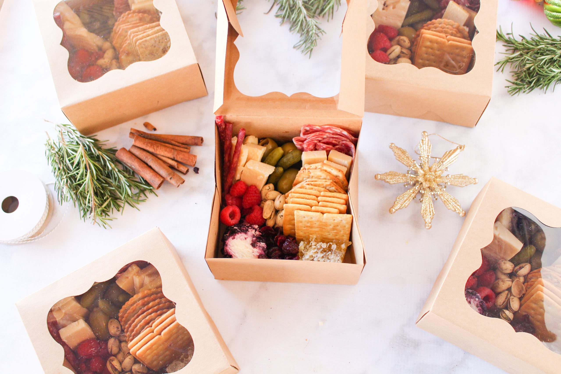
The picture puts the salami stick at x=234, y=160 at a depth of 0.532m.
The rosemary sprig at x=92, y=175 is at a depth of 0.535m.
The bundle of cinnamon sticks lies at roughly 0.557m from the camera.
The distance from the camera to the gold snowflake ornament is 0.528m.
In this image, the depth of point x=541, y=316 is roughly 0.457m.
